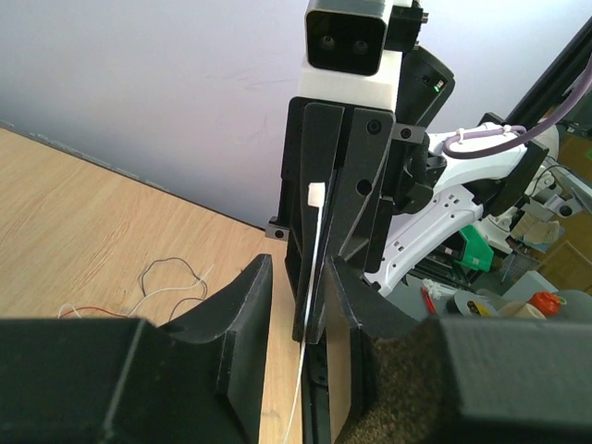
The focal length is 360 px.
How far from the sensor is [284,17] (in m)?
0.630

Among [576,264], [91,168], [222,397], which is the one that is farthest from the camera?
[576,264]

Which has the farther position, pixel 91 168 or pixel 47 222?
pixel 91 168

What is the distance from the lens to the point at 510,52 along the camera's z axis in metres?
0.658

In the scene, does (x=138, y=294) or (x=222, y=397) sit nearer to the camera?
(x=222, y=397)

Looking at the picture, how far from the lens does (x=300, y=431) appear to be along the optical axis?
47.0 cm

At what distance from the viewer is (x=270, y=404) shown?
1.578 ft

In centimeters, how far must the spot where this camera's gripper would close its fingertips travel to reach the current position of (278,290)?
52.6

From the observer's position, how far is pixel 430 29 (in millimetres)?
634

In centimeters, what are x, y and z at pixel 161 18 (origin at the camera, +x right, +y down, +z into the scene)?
(-23.7, -35.9, 62.8)

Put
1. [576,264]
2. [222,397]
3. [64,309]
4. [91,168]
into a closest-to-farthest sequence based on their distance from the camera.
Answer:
[222,397]
[64,309]
[91,168]
[576,264]

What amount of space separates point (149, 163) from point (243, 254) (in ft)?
0.976

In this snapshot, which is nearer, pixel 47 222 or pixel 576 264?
pixel 47 222

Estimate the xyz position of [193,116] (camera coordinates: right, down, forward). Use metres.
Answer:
(-0.207, -0.215, 0.726)

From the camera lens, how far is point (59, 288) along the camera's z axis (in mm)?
468

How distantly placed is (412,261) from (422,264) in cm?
53.4

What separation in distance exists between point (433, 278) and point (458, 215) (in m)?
0.531

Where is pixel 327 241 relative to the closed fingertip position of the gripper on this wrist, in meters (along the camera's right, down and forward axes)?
(0.022, -0.009, 0.032)

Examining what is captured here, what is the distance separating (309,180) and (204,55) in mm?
577

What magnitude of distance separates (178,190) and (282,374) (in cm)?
47.9

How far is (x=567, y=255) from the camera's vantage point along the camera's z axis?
3057 millimetres

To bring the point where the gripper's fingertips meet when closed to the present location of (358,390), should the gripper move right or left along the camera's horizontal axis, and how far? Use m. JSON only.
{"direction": "right", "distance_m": 0.017}

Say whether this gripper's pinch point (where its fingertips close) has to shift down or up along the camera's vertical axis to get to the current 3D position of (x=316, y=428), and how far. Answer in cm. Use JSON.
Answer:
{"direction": "down", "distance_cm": 25.8}

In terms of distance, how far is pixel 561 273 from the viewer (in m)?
3.064

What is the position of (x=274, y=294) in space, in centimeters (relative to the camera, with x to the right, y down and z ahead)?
(-4.0, 12.8, 65.2)

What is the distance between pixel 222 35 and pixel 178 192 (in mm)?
345

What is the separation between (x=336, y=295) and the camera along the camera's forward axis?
99mm
